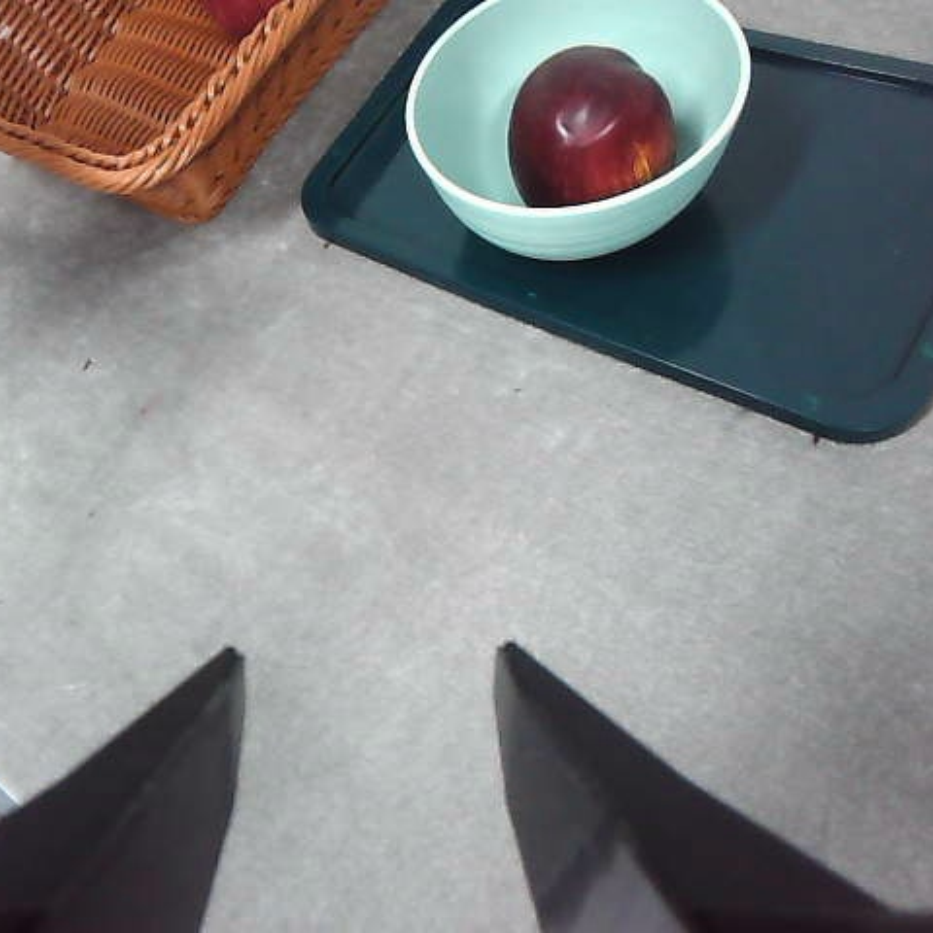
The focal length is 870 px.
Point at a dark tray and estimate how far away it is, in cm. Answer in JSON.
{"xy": [805, 296], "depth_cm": 31.6}
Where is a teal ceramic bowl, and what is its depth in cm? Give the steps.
Pixel: (689, 43)
Endpoints: (407, 130), (731, 130)
Apparent span = 731 - 407 = 324 px
Real span ≈ 11.1 cm
Distance from the camera = focal length * real span / apparent span = 870 * 11.1 / 324 = 29.8 cm
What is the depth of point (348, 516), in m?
0.33
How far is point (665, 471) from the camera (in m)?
0.31
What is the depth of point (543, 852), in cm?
9.8
